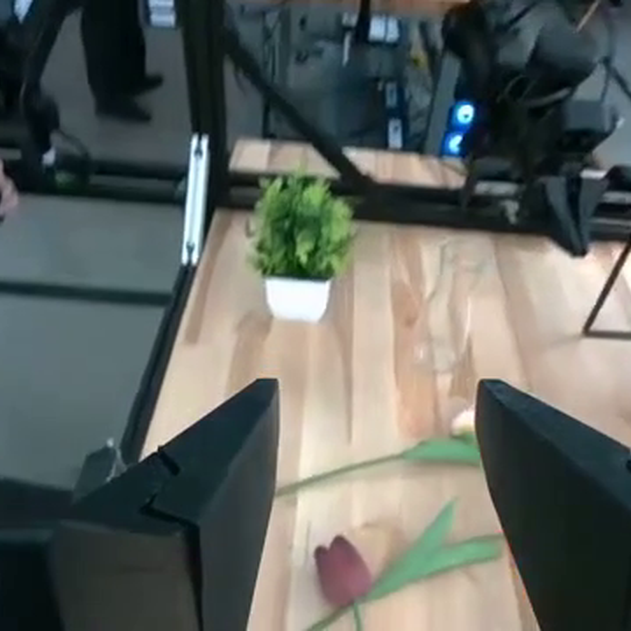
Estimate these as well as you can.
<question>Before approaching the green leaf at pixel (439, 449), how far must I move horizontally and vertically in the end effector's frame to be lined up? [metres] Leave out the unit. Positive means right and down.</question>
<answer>0.082, 0.246</answer>
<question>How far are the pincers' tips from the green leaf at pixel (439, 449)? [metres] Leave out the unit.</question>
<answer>0.433</answer>
